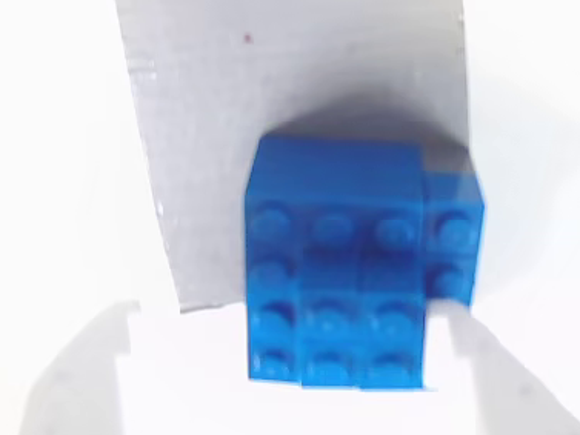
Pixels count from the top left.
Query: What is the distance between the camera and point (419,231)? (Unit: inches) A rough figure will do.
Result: 4 in
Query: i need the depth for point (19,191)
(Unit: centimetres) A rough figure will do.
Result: 14 cm
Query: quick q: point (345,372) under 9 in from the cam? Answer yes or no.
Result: Yes
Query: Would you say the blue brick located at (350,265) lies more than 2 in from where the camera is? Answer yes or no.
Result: Yes
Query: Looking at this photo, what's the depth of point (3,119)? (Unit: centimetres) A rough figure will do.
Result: 13 cm
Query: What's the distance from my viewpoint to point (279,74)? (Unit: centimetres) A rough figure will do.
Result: 12 cm
